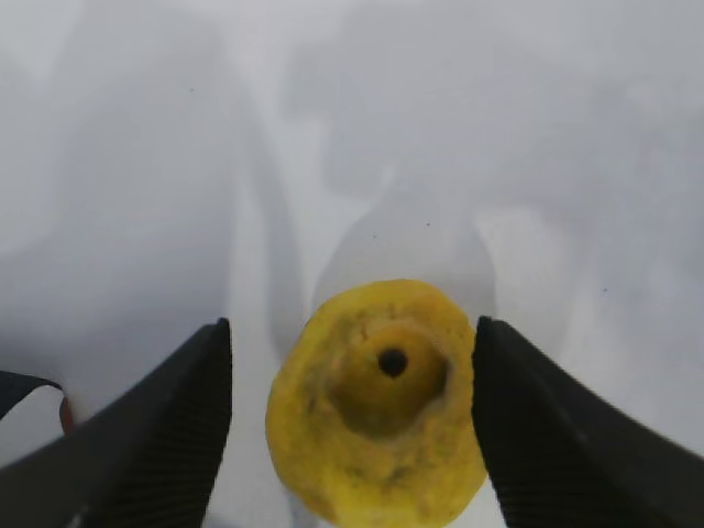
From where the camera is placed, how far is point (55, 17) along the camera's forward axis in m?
0.267

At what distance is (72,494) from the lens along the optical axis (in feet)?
0.202

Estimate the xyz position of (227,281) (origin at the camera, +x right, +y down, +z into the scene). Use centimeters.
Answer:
(-5.3, 1.5, 22.3)

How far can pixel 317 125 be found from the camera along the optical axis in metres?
0.224

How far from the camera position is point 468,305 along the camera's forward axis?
201mm

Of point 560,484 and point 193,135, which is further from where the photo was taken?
point 193,135

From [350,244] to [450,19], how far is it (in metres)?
0.098

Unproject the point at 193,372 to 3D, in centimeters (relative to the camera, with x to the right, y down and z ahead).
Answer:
(-2.8, 2.2, 9.4)

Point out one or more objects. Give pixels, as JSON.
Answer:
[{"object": "pear", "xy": [376, 402]}]

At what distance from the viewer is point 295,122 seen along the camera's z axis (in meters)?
0.226

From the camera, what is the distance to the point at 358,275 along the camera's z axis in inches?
8.29

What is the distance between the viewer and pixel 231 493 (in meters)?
0.211

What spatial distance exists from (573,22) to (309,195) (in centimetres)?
12.0

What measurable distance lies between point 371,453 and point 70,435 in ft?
0.264

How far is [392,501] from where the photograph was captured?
0.138 metres

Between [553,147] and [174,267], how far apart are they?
16.0 centimetres

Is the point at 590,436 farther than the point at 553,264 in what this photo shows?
No
